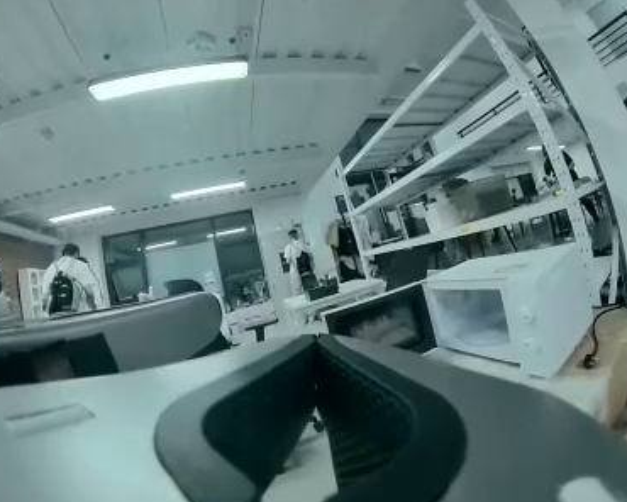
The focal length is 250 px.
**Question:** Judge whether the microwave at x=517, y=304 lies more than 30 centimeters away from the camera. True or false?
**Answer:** true

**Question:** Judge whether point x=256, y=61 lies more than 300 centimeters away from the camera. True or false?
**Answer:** false

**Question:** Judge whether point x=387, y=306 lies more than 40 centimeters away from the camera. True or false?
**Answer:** true

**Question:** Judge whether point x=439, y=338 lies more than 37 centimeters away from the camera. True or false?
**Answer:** true

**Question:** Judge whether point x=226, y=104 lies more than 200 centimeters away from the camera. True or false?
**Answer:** true

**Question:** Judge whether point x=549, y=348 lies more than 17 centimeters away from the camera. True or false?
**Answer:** true

